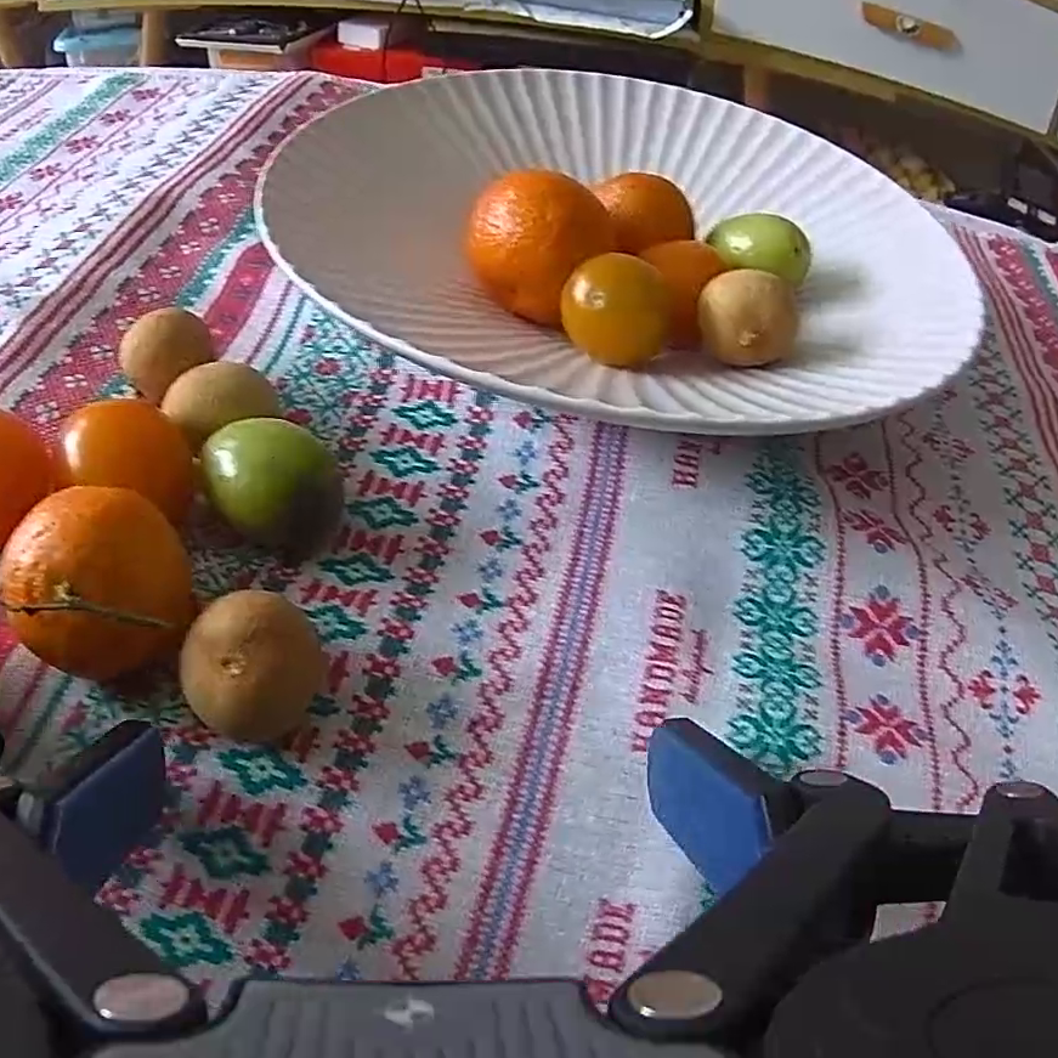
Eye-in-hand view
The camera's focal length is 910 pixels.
For it to be horizontally centred in the picture, the green fruit near (275, 484) would have to travel to the right.
To place the small yellow fruit near (747, 309) at the green fruit near (275, 484), the robot would have to move it horizontally to the left in the image.
Left/right direction to push the small yellow fruit near (747, 309) to the white ribbed bowl near (368, 193): left.
The white ribbed bowl near (368, 193) is the target; the vertical direction the green fruit near (275, 484) needs to travel in the image is up.
Sliding the small yellow fruit near (747, 309) over to the green fruit near (275, 484) would move it in the image in this vertical direction: down.
